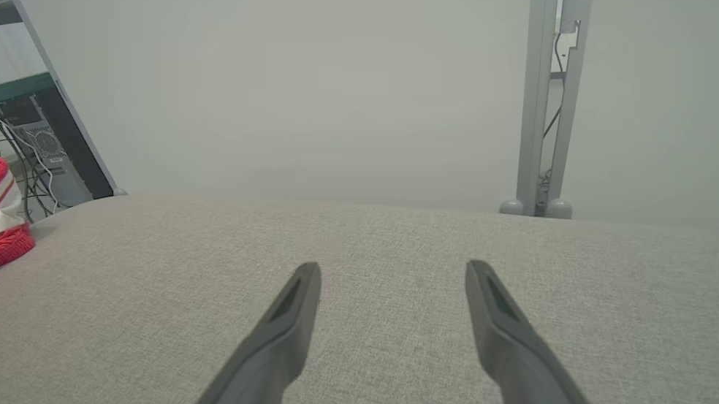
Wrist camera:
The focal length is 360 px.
**Say which is nearer to the lens: the point at (283, 2) or the point at (148, 39).**
Measured from the camera, the closer of the point at (283, 2) and the point at (148, 39) is the point at (283, 2).

**From this vantage point, how far off is the point at (120, 31)?**
From the viewpoint of this photo, the point at (120, 31) is 732 millimeters away.

**Say how far the point at (283, 2) is from the point at (147, 229).**
In the real scene, the point at (283, 2) and the point at (147, 229) are separated by 403 millimeters, point to point.

**What's the distance to the point at (130, 201) from the camera position?**
The estimated depth of the point at (130, 201) from the camera is 532 millimeters.

**Any idea how far the point at (120, 31) is from the point at (653, 351)?**
The straight-line distance between the point at (120, 31) and the point at (653, 351) is 914 millimeters.

